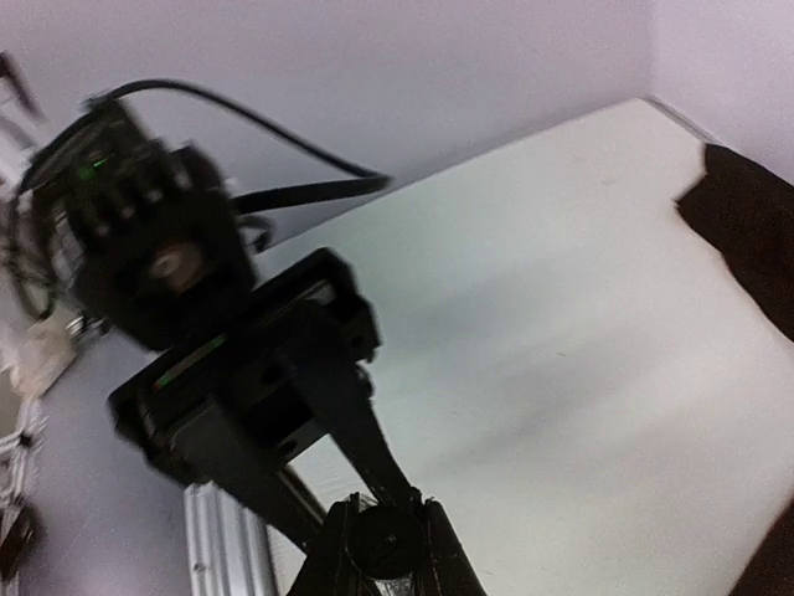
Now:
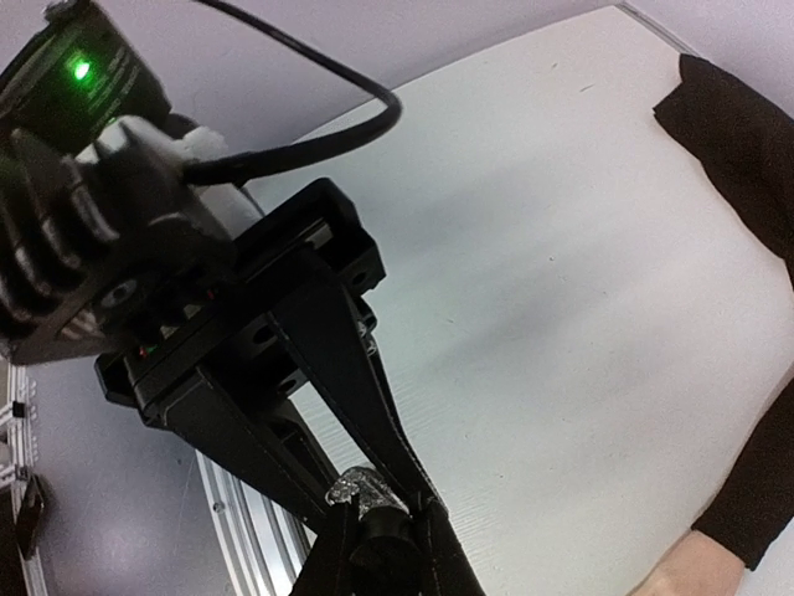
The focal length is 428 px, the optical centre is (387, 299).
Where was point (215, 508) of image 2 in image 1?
[195, 569]
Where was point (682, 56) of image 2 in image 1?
[706, 146]
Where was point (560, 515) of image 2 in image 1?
out of view
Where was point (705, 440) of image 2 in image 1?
[714, 543]
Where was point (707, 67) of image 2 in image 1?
[731, 156]
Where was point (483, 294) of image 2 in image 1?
[489, 386]
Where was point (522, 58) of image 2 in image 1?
[548, 152]
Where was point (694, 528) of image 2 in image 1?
out of view
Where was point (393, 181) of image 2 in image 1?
[412, 270]
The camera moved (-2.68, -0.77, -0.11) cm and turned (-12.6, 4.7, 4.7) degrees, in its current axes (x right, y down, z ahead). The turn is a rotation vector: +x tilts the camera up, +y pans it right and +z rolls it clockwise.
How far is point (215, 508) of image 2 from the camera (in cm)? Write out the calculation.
In image 1: (195, 569)
Lens distortion: too large to triangulate
Depth ≈ 38.6 cm
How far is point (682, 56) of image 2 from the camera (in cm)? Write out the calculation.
In image 1: (706, 146)
Lens distortion: too large to triangulate
Depth ≈ 41.2 cm
